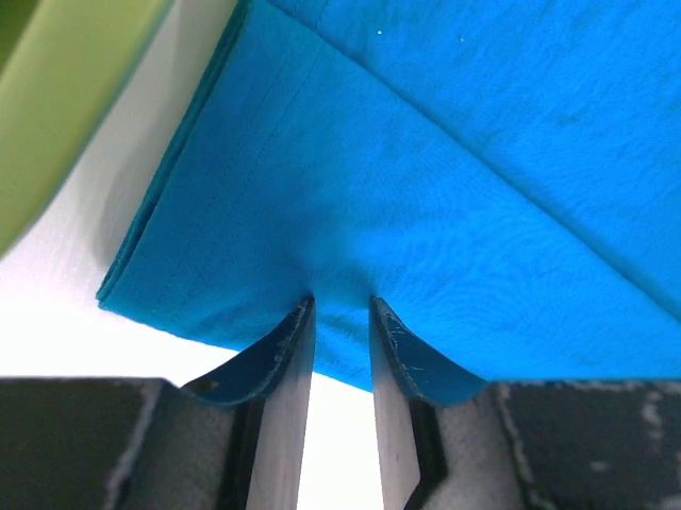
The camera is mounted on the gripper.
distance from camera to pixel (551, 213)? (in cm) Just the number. 15.7
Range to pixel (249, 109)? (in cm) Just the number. 11.4
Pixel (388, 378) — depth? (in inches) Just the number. 3.3
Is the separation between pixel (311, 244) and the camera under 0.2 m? Yes.
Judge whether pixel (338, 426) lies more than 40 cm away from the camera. No.
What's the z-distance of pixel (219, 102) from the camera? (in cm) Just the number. 11.2
